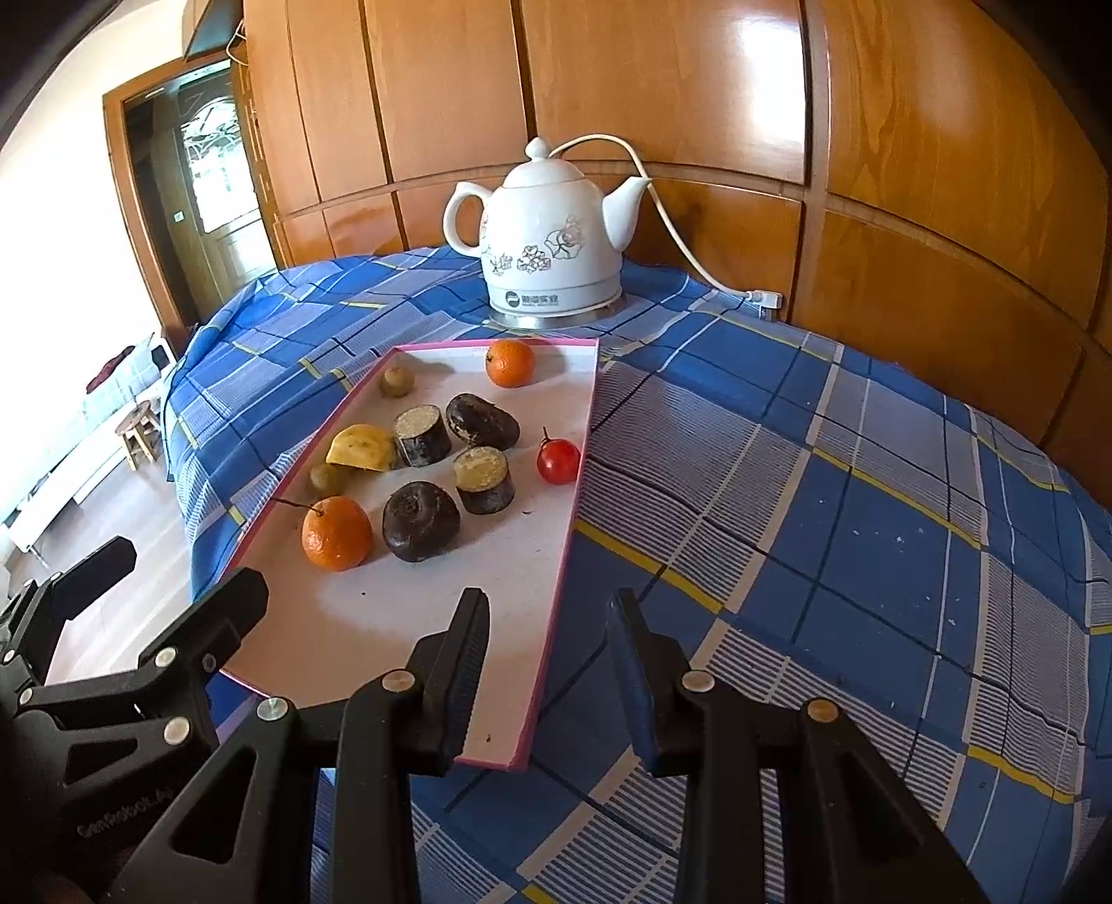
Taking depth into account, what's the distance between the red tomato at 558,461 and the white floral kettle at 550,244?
24 cm
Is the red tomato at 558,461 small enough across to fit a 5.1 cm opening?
yes
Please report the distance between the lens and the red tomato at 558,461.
24 cm
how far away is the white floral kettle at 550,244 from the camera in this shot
35 cm
